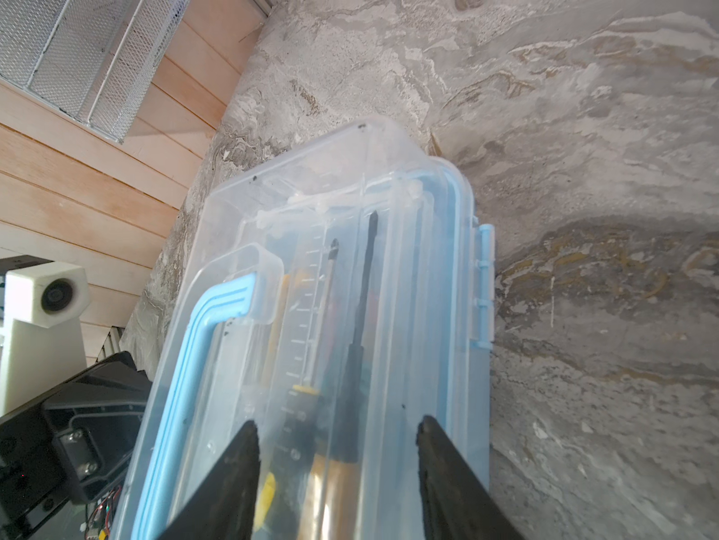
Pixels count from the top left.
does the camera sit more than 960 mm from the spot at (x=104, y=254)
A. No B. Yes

A. No

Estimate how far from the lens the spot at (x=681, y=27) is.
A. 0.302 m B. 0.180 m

B. 0.180 m

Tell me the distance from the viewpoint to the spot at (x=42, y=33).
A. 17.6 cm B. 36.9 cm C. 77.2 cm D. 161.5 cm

B. 36.9 cm

